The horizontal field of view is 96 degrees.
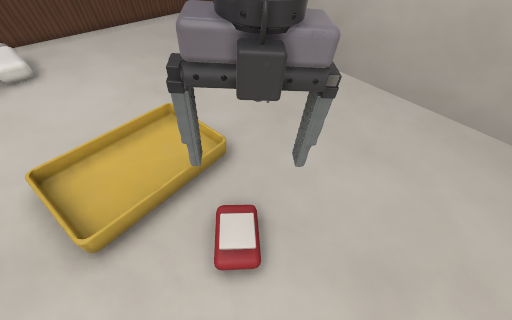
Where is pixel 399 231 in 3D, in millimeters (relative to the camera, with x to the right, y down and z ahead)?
(291, 145, 471)

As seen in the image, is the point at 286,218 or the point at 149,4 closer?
the point at 286,218

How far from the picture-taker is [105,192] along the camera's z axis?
0.466 meters

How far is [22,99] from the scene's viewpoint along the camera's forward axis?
0.653 m

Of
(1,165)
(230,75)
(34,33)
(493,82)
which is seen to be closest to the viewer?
(230,75)

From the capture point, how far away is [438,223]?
49.0 centimetres

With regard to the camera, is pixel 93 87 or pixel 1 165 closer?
pixel 1 165

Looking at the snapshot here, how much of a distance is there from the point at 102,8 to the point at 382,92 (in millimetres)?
1175

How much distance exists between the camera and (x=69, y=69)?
0.775 meters

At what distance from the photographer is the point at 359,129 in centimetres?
68.3

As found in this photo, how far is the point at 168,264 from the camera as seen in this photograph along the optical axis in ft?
1.294

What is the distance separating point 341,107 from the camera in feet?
2.468

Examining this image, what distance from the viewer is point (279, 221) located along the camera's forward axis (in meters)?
0.464

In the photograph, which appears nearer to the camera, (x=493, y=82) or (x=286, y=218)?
(x=286, y=218)

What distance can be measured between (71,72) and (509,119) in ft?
6.105

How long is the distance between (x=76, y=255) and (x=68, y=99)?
0.496 meters

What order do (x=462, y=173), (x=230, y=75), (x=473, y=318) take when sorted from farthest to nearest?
1. (x=462, y=173)
2. (x=473, y=318)
3. (x=230, y=75)

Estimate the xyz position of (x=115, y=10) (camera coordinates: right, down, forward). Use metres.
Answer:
(-0.611, -0.650, 1.009)

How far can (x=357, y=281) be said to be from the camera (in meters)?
0.400

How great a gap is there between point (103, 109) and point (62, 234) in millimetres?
373

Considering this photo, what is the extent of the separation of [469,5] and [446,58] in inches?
8.70

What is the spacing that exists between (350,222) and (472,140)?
1.750 ft

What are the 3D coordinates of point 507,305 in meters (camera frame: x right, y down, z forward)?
(0.427, 0.247, 0.394)
